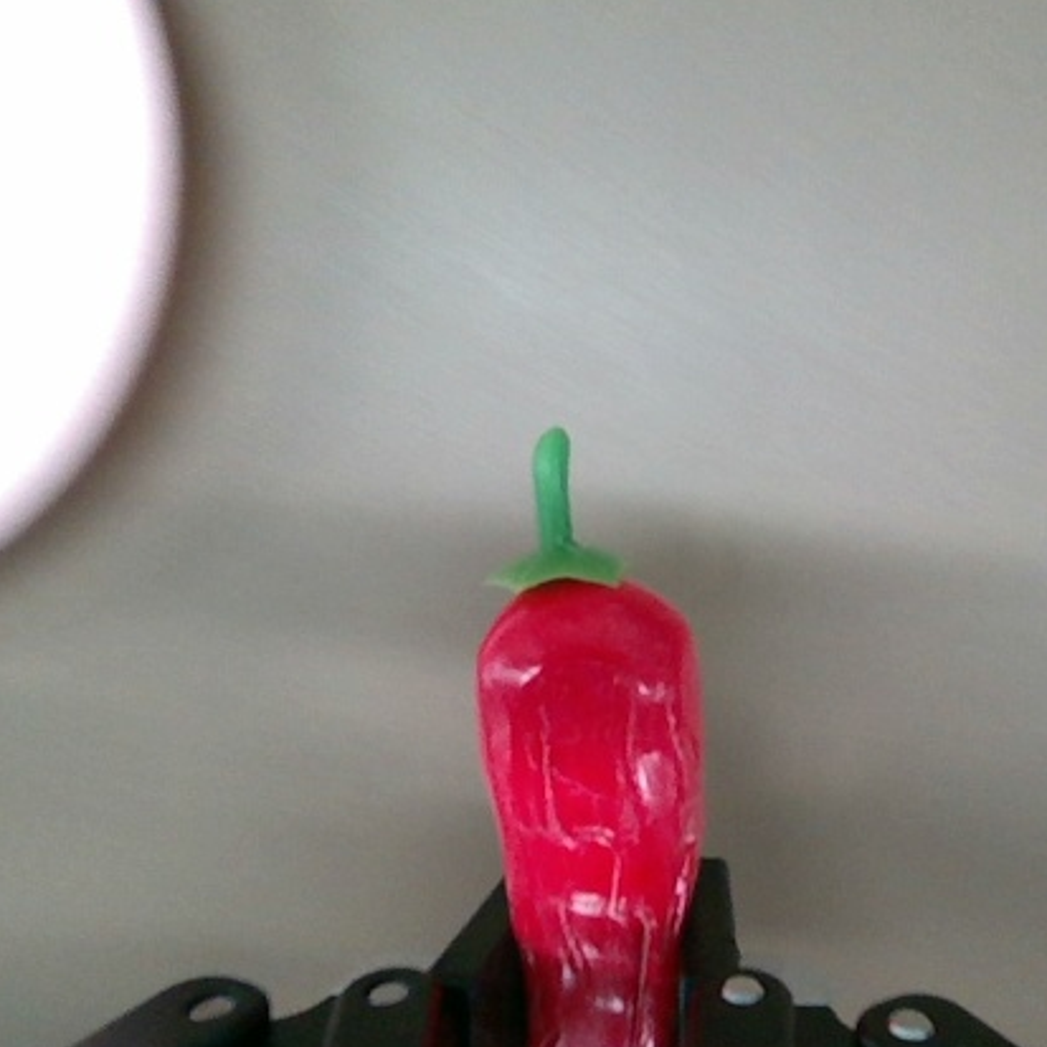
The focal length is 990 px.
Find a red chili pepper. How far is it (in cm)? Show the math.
Position in the image: (594, 784)
Edge pixels: (488, 784), (703, 784)
Span in the image = 703 - 488 = 215 px
True span: about 2.9 cm
Depth = focal length * true span / span in the image = 990 * 2.9 / 215 = 13.4 cm
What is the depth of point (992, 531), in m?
0.226
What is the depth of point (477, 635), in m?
0.226
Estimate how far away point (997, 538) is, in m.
0.227
